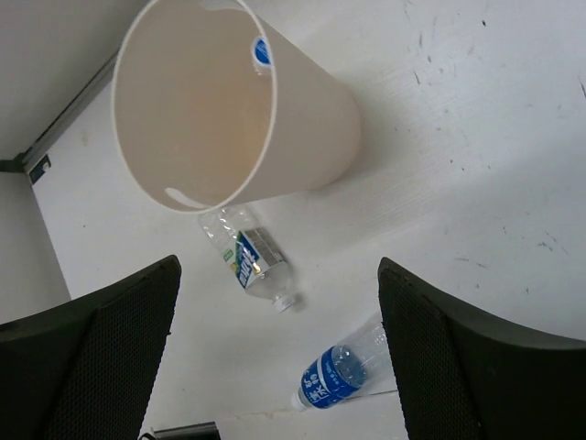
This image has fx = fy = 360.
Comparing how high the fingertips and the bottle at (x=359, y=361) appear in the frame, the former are higher.
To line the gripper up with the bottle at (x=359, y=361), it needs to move 10.2 cm to the right.
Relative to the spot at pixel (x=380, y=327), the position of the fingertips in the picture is higher.
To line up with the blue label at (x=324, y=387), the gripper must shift right.
